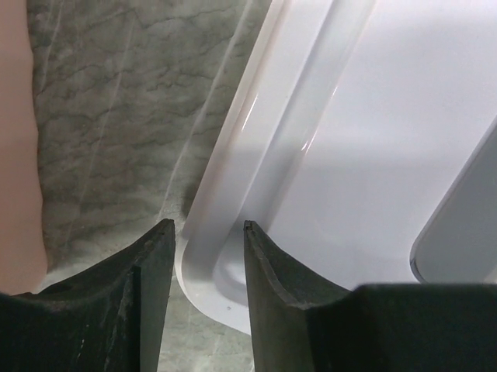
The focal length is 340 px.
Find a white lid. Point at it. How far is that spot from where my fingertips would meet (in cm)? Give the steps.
Where the fingertips would meet: at (208, 226), depth ≈ 14.9 cm
White lid: at (383, 79), depth ≈ 12.6 cm
Forward = object depth - fingertip depth = 12.6 - 14.9 = -2.3 cm
Right of the fingertips ≈ 6.7 cm
Down from the fingertips ≈ -5.8 cm
Straight-line distance = √(forward² + right² + down²) = √((-2.3)² + 6.7² + (-5.8)²) = 9.2 cm
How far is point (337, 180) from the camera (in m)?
0.139
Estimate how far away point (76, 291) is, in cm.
7.0
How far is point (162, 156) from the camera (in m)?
0.158
